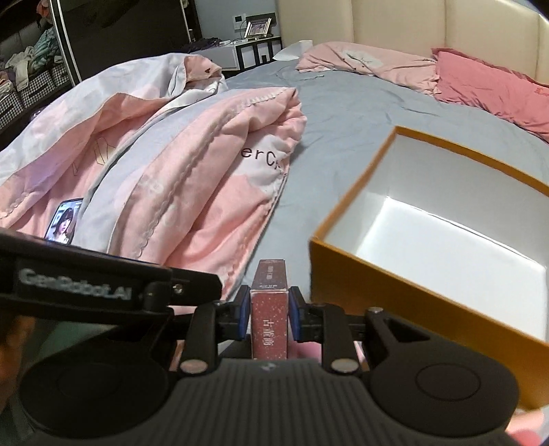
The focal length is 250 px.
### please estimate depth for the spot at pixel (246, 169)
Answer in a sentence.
The camera is separated from the spot at pixel (246, 169) by 316 millimetres.

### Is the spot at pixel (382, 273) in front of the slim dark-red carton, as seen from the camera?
no

